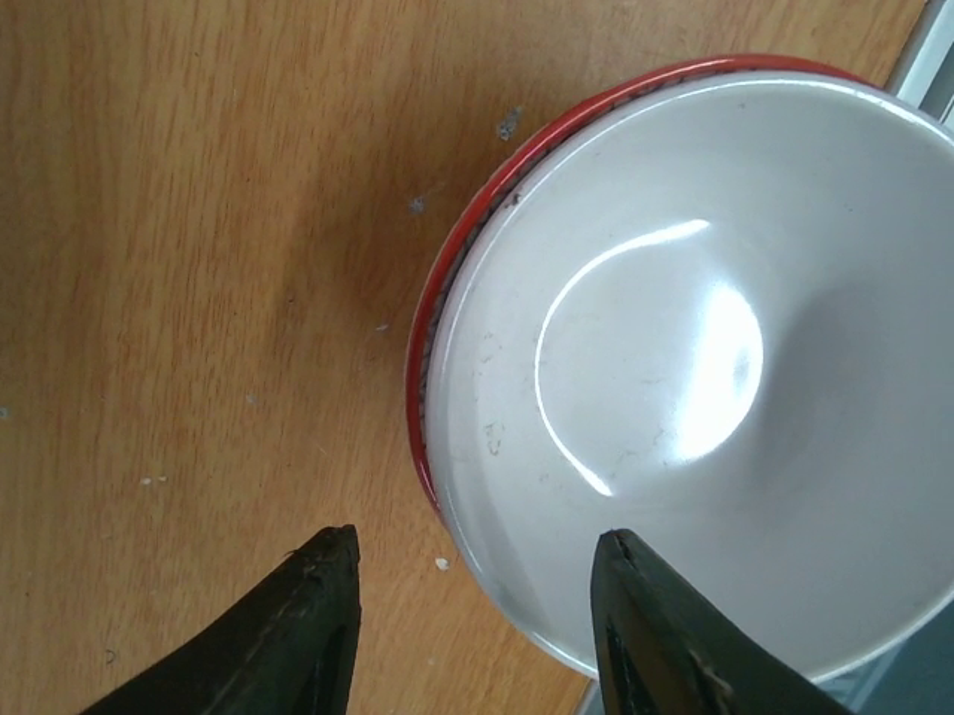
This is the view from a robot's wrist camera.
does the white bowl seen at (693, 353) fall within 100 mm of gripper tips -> Yep
